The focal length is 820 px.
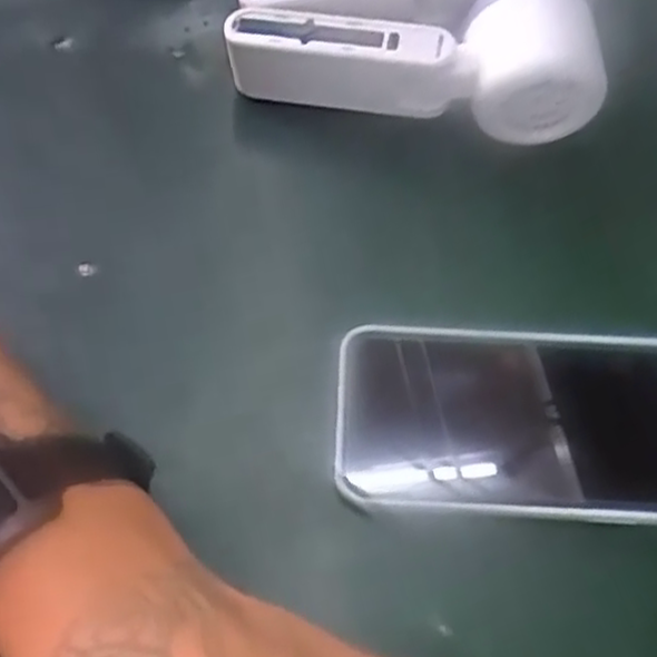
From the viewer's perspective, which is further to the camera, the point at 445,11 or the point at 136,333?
the point at 445,11

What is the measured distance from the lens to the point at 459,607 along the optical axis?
0.303m

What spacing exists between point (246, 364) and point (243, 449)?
0.110 ft

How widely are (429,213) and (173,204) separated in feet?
0.368

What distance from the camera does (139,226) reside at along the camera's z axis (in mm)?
352

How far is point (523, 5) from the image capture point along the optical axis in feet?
1.131

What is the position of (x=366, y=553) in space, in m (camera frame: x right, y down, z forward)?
(0.014, 0.084, 0.306)

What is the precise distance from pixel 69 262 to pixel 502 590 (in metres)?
0.218

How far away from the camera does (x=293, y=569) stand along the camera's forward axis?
304 millimetres

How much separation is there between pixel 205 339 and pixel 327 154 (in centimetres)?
10.9

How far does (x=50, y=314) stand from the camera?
332 mm

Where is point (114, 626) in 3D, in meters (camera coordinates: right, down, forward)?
(-0.054, 0.075, 0.206)

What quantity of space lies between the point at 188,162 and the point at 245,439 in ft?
0.440

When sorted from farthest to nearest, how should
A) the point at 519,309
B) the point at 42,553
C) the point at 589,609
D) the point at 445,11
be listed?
1. the point at 445,11
2. the point at 519,309
3. the point at 589,609
4. the point at 42,553

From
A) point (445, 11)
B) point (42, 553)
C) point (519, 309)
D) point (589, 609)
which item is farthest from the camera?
point (445, 11)

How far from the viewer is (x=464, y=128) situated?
0.367 meters

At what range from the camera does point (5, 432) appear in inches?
9.44

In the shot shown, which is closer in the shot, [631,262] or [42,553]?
[42,553]

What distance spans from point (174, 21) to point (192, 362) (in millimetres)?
174

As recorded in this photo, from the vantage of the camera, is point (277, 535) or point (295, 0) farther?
point (295, 0)

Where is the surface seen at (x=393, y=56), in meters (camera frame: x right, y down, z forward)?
(0.028, -0.116, 0.347)

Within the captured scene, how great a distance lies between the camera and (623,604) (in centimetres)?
29.9

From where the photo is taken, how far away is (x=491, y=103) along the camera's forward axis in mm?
351
